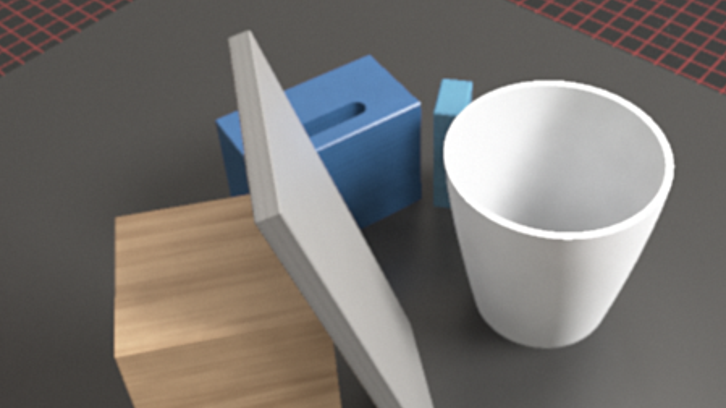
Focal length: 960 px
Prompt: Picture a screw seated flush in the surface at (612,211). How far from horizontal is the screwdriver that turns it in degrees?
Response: 10 deg

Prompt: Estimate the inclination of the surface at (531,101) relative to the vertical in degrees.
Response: 5 deg

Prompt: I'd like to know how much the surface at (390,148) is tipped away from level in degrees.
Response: 90 deg

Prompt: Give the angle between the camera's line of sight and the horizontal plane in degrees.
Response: 47 deg

